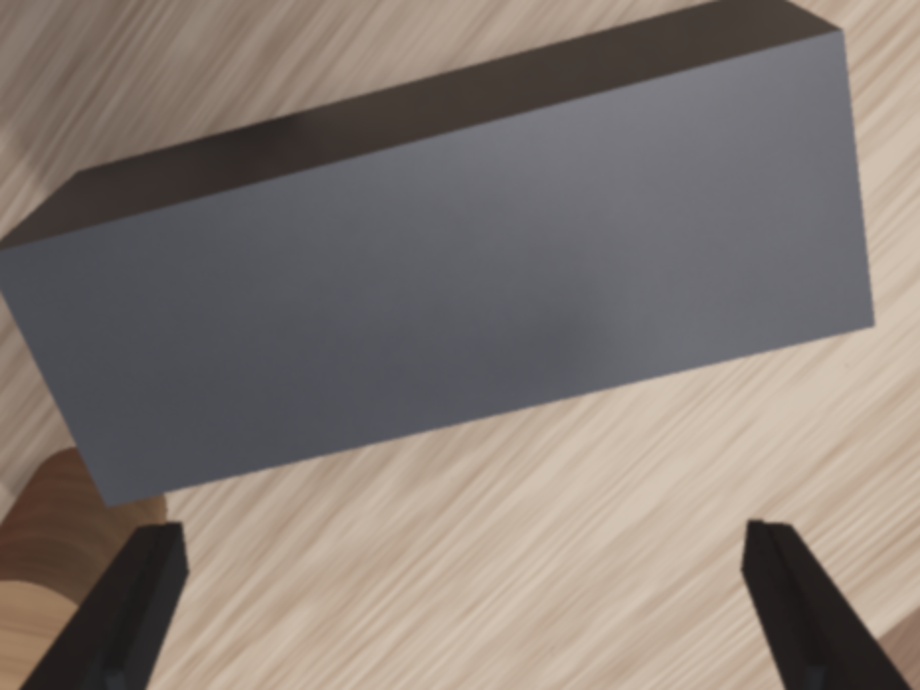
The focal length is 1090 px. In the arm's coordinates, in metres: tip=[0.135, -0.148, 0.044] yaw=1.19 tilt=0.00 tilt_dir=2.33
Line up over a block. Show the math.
Block: pixel (450, 248)
Spot straight below the gripper: (465, 289)
Gap right in the picture ≈ -0.003 m
Gap up in the picture ≈ 0.008 m
Picture right, in the arm's axes = (cos(yaw), sin(yaw)) = (cos(1.19), sin(1.19)) = (0.372, 0.928)
Picture up, in the arm's axes = (-sin(yaw), cos(yaw)) = (-0.928, 0.372)
Move = gap right * picture right + gap up * picture up = -0.003 * (0.372, 0.928) + 0.008 * (-0.928, 0.372) = (-0.009, 0.000) m
Goal = tip + move = (0.135, -0.148) + (-0.009, 0.000) = (0.126, -0.148) m
Distance to move = sqrt((-0.009)^2 + 0.000^2) = 0.009 m
Lined up before moving (within 0.02 m)? 0.009 < 0.02, so yes
